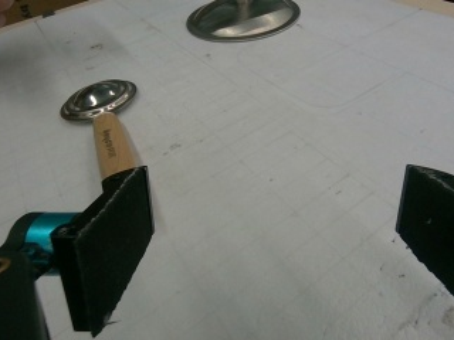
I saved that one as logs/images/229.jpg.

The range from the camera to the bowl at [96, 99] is 12 in.
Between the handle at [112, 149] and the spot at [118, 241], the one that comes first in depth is the spot at [118, 241].
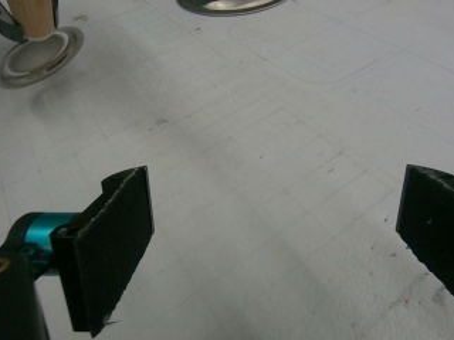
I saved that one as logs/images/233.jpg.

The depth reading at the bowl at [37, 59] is 11 in.
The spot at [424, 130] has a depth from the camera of 8 in.
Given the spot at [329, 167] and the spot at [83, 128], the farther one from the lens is the spot at [83, 128].
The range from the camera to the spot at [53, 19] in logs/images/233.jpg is 8 in.
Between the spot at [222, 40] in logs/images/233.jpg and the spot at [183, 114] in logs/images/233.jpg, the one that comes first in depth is the spot at [183, 114] in logs/images/233.jpg.
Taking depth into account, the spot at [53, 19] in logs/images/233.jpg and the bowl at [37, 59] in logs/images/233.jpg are 4 in apart.
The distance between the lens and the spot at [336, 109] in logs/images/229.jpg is 10 in.
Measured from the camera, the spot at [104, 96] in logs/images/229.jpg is 12 in away.
